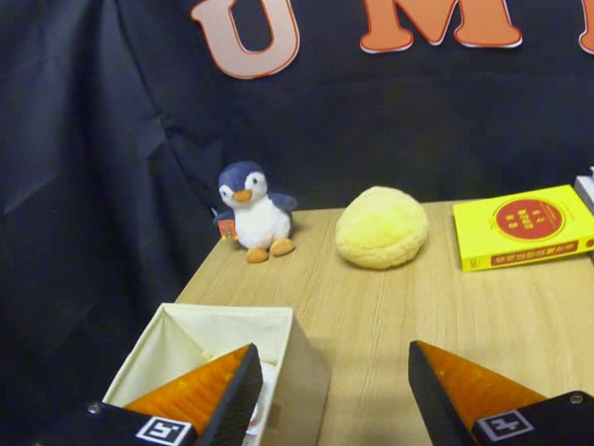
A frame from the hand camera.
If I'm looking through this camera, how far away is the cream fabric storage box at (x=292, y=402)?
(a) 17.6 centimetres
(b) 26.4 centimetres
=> b
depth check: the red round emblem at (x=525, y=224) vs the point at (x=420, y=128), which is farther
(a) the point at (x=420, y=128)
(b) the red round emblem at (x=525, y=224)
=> a
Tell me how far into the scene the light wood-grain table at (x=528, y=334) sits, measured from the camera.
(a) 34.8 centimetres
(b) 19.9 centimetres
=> a
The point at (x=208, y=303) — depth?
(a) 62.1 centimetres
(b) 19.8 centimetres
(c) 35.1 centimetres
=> a
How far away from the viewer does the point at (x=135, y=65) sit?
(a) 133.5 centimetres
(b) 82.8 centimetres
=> b
